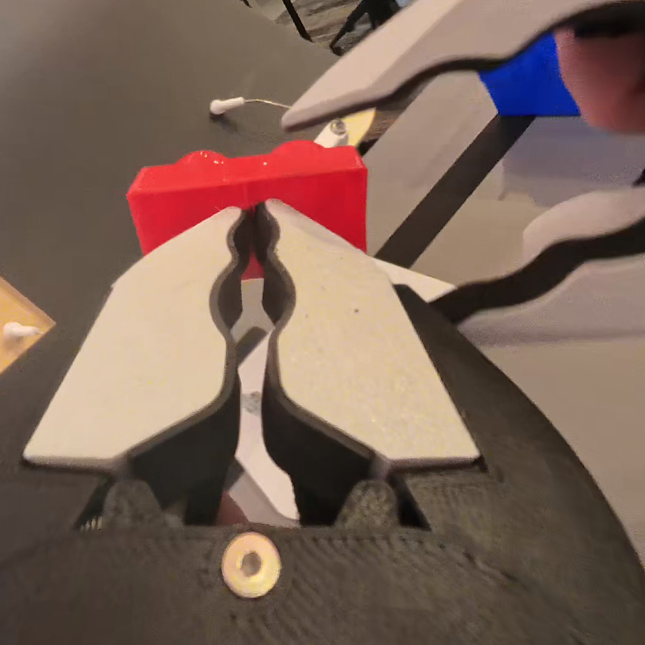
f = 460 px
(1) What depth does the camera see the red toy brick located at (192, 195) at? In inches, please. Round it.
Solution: 5 in
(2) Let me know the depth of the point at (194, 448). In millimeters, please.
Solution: 70 mm
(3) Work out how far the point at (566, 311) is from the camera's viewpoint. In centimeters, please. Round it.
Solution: 11 cm
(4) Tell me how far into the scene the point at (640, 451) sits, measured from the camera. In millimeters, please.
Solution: 294 mm
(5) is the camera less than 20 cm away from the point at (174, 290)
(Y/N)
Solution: Y
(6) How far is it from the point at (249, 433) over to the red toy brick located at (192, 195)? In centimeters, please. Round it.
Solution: 33 cm
